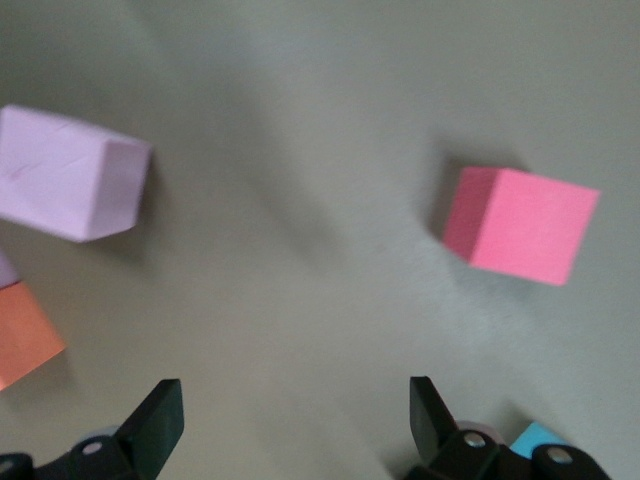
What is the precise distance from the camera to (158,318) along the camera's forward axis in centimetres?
30.1

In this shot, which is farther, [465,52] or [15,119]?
[465,52]

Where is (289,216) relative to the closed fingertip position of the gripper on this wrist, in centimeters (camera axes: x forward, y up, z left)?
(12.1, 7.8, 1.3)

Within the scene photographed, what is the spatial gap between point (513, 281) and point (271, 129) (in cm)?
21.2

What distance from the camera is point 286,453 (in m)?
0.323

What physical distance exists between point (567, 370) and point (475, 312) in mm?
92

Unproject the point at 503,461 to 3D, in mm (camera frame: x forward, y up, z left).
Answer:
(100, -57, -47)

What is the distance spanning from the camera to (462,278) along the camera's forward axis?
0.292 m

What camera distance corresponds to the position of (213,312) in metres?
0.299

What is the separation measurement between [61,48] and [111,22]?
4.0 cm

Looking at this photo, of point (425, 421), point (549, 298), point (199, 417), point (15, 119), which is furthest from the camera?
point (199, 417)

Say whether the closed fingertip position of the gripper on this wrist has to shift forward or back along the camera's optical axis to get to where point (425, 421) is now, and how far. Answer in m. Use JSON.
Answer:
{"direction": "back", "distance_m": 0.039}

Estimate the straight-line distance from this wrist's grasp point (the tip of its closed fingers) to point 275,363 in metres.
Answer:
0.150

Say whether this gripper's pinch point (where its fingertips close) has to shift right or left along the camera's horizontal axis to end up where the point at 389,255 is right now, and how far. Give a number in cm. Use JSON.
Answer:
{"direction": "right", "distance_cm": 6.1}

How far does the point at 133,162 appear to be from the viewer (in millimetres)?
259

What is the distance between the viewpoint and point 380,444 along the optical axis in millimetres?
320

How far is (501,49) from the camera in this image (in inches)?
10.27

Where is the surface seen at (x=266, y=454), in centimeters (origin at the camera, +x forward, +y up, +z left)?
(32.3, -17.9, 4.7)

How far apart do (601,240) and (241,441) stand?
0.325 metres

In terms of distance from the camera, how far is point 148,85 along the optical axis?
0.881 ft

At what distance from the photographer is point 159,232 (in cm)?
28.8

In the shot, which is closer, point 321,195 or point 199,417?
point 321,195

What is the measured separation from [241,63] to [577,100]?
0.234 metres

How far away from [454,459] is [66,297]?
0.309 metres

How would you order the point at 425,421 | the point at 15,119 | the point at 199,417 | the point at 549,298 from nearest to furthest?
the point at 425,421, the point at 15,119, the point at 549,298, the point at 199,417

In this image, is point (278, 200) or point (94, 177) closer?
point (94, 177)

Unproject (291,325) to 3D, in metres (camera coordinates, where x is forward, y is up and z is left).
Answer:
(0.301, -0.065, 0.024)
